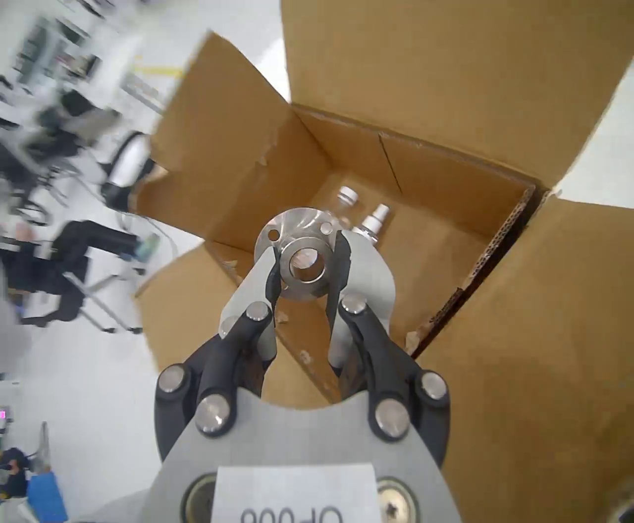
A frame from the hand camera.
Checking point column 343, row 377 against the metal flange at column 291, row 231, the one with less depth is point column 343, row 377.
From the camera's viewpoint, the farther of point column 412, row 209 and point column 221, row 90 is point column 412, row 209.
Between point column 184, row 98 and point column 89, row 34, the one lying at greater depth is point column 89, row 34.
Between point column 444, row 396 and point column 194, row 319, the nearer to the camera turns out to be point column 444, row 396.
